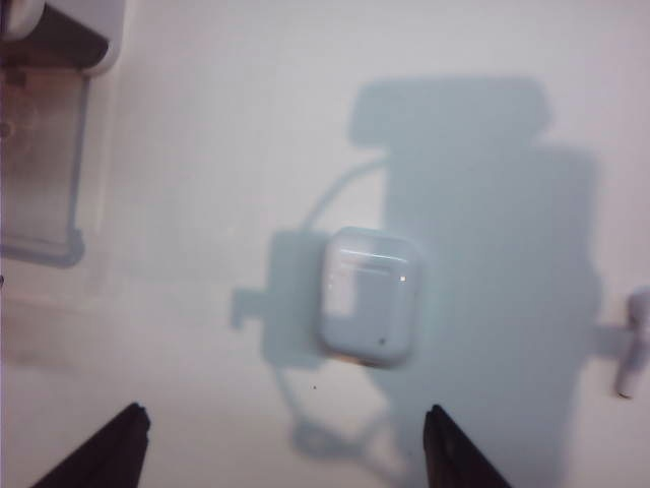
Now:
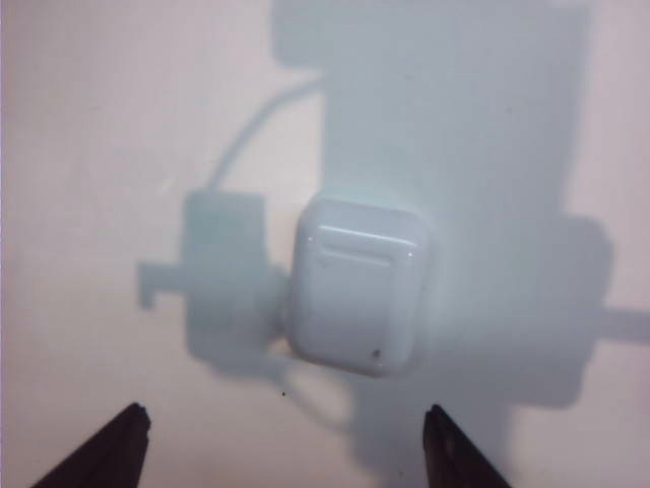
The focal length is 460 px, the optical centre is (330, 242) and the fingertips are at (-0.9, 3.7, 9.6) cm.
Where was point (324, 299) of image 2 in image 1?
[343, 301]
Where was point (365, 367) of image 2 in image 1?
[374, 353]
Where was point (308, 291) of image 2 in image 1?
[331, 295]
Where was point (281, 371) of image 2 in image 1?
[319, 367]
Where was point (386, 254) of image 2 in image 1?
[386, 266]
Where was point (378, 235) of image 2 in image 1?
[381, 255]
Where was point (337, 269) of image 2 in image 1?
[352, 278]
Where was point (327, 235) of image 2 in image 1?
[345, 255]
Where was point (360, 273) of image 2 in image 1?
[368, 281]
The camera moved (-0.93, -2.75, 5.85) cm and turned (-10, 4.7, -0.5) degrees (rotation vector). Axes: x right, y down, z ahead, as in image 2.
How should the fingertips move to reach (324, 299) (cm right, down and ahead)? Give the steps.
Same point in image 1: (343, 301)
Lens distortion: small
Without the rotation = (343, 301) rotated by (10, -4.7, 0.5) degrees = (305, 220)
Shift in y = 220 - 299 = -79 px
Pixels from centre = 220 - 242 = -22 px
Depth = (focal length * move down - pixels from centre * move ahead) / shift = (460 * (-2.75) - (-22) * 5.85) / (-79) = (-1265 - (-128.7)) / (-79) = -1136.3 / (-79) = 14.4 cm
Right of the camera = (x - centre x) * depth / focal length = (324 - 330) * 14.4 / 460 = -0.2 cm
Down from the camera = (y - centre y) * depth / focal length = (299 - 242) * 14.4 / 460 = 1.8 cm
From the fingertips = (right, down, depth) - fingertips = (-0.2, 1.8, 14.4) - (-0.9, 3.7, 9.6) = (0.7, -1.9, 4.8) cm
Between the fingers? no
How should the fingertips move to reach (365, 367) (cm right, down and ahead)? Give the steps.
Same point in image 1: (374, 353)
Lens distortion: small
Without the rotation = (374, 353) rotated by (10, -4.7, 0.5) degrees = (335, 271)
Shift in y = 271 - 367 = -96 px
Pixels from centre = 271 - 242 = 29 px
Depth = (focal length * move down - pixels from centre * move ahead) / shift = (460 * (-2.75) - 29 * 5.85) / (-96) = (-1265 - 169.65) / (-96) = -1434.65 / (-96) = 14.9 cm
Right of the camera = (x - centre x) * depth / focal length = (365 - 330) * 14.9 / 460 = 1.1 cm
Down from the camera = (y - centre y) * depth / focal length = (367 - 242) * 14.9 / 460 = 4.0 cm
From the fingertips = (right, down, depth) - fingertips = (1.1, 4.0, 14.9) - (-0.9, 3.7, 9.6) = (2.0, 0.3, 5.3) cm
Between the fingers? no
